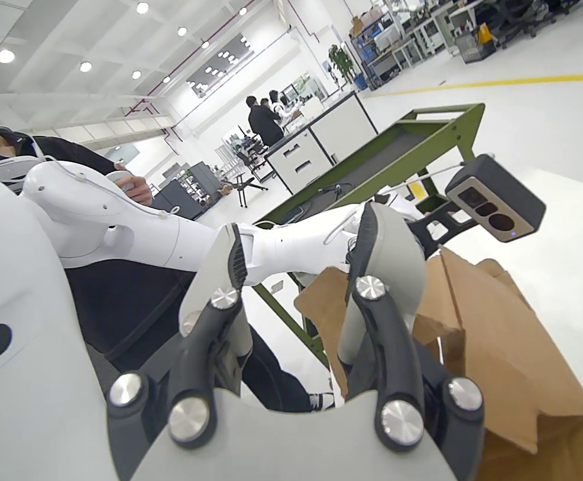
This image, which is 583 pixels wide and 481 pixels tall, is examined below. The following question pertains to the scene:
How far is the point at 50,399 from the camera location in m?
0.240

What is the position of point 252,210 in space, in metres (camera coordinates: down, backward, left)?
(-0.396, -3.547, 0.498)

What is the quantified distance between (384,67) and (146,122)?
4433 millimetres

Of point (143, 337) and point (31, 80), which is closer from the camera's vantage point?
point (143, 337)

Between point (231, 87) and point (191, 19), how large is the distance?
4.102 feet

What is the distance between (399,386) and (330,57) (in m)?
5.873

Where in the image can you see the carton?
(505, 351)

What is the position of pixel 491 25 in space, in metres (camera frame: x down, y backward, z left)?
(-2.331, -2.660, -2.151)

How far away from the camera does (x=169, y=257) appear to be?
460 mm

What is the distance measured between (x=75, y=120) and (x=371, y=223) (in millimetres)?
6230

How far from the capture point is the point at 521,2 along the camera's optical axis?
93.91 inches

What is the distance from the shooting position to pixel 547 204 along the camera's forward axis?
0.479 meters

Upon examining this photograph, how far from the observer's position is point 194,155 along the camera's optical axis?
551.1cm

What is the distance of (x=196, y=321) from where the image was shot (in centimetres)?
8.0

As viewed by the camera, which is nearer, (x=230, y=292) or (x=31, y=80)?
(x=230, y=292)

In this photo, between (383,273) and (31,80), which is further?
(31,80)

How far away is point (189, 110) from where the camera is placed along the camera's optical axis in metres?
5.569

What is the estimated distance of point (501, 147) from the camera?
5.258 ft
